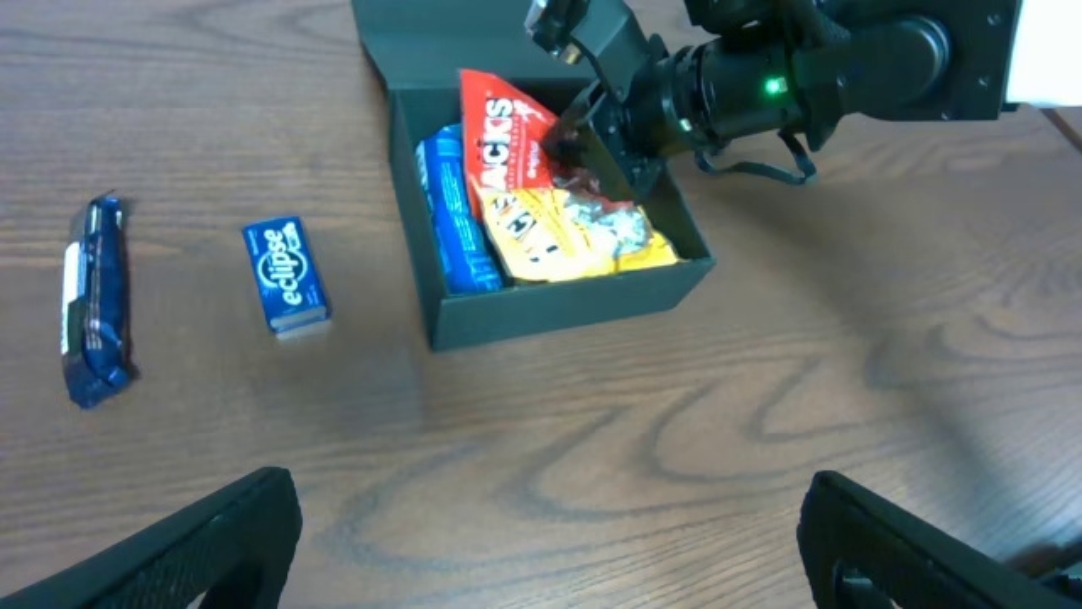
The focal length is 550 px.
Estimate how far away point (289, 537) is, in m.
0.094
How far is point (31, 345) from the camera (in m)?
0.334
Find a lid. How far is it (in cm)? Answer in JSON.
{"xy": [426, 36], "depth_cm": 55.2}
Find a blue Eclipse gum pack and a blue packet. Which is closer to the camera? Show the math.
Blue Eclipse gum pack: at (283, 268), depth: about 37.3 cm
Blue packet: at (95, 364), depth: about 31.6 cm
Compare the depths: 31.6 < 37.3
Answer: blue packet
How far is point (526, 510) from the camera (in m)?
0.359
